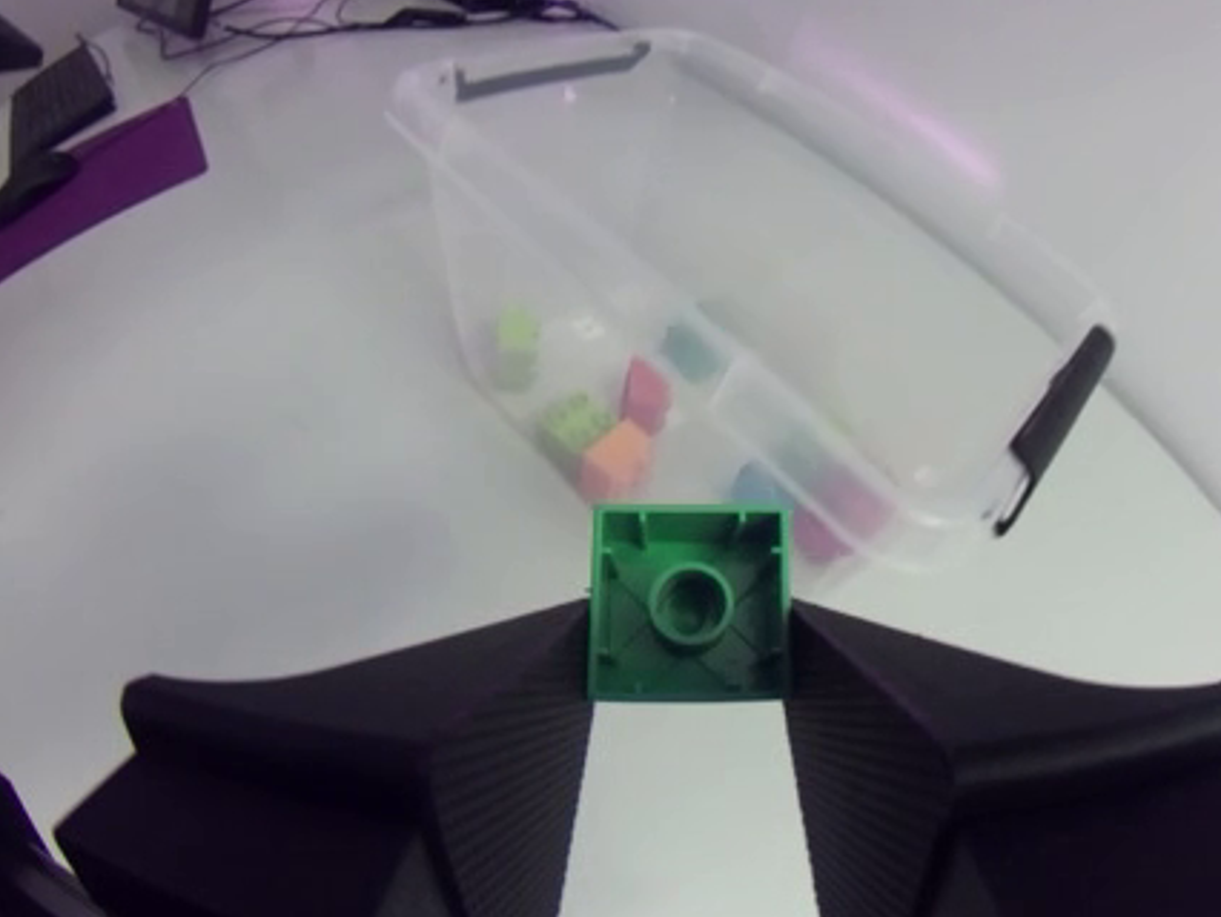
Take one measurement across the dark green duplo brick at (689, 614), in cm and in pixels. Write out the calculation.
True span ~ 3.1 cm
Edge pixels: (689, 508), (689, 700)
Span in the image = 700 - 508 = 192 px
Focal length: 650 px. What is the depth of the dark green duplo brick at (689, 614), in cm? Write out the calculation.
Depth = focal length * true span / span in the image = 650 * 3.1 / 192 = 10.5 cm
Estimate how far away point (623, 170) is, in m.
0.361
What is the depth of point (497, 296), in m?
0.273
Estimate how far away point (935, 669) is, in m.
0.062
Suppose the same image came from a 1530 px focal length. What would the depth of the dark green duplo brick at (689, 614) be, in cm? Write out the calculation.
Depth = focal length * true span / span in the image = 1530 * 3.1 / 192 = 24.7 cm
